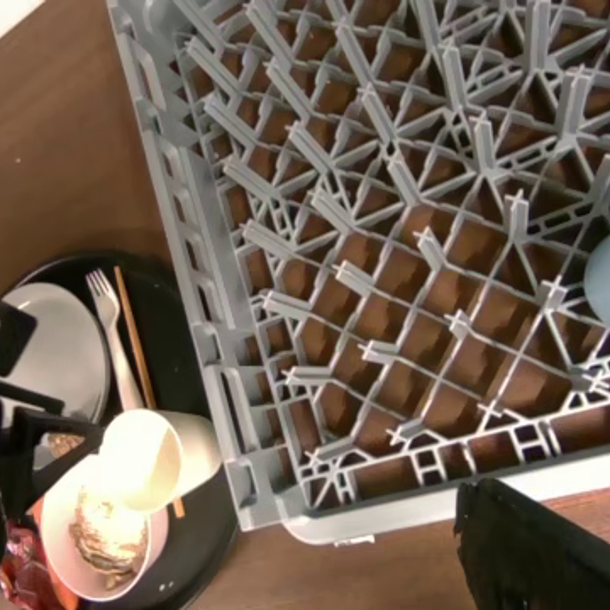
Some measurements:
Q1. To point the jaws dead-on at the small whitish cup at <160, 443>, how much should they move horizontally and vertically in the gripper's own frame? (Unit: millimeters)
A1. 57 millimeters left / 202 millimeters down

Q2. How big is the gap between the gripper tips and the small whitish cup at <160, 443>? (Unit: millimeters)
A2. 340 millimeters

